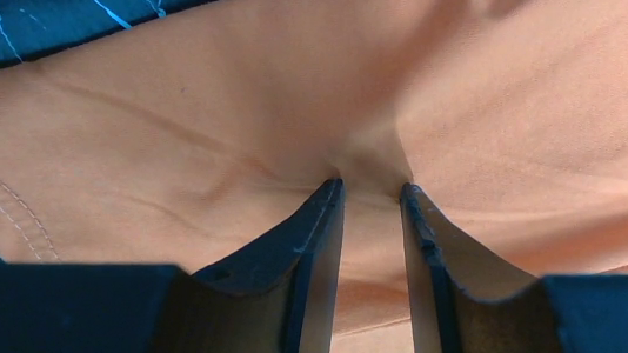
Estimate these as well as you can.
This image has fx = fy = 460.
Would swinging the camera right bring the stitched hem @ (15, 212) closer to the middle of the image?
no

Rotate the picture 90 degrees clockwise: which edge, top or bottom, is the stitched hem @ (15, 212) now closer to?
top

